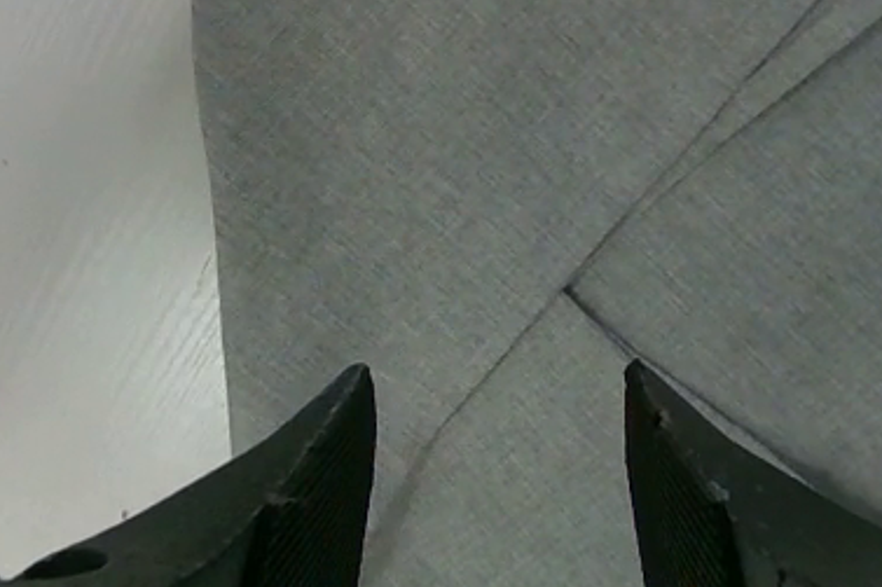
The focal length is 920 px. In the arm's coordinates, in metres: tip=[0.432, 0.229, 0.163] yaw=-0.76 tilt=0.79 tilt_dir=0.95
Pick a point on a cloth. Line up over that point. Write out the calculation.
Cloth: at (850, 162)
Spot straight below the gripper: (562, 263)
Offset right in the picture ≈ 0.089 m
Offset up in the picture ≈ 0.032 m
Picture right, in the arm's axes = (cos(yaw), sin(yaw)) = (cos(-0.76), sin(-0.76)) = (0.725, -0.689)
Picture up, in the arm's axes = (-sin(yaw), cos(yaw)) = (0.689, 0.725)
Move = offset right × picture right + offset up × picture up = 0.089 × (0.725, -0.689) + 0.032 × (0.689, 0.725) = (0.087, -0.038) m
Goal = tip + move = (0.432, 0.229) + (0.087, -0.038) = (0.519, 0.191) m
Distance to move = √(0.087² + (-0.038)²) = 0.095 m
Lined up to begin with (within 0.02 m)? 0.095 ≥ 0.02, so no
